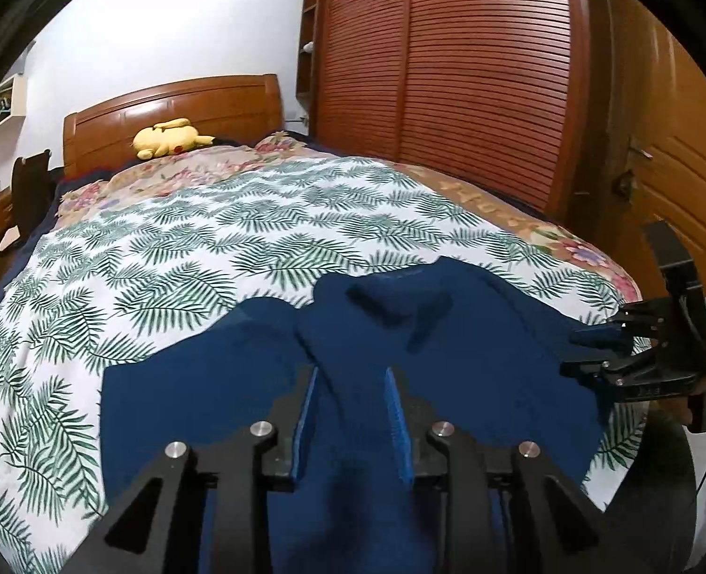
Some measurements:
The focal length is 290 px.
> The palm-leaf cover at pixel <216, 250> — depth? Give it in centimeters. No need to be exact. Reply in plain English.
47 cm, roughly.
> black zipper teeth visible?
Nope
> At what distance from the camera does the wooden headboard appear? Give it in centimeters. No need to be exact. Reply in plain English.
124 cm from the camera.
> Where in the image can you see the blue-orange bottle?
I don't see any blue-orange bottle in this image.
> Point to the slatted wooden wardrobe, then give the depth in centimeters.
<451, 81>, 78 cm
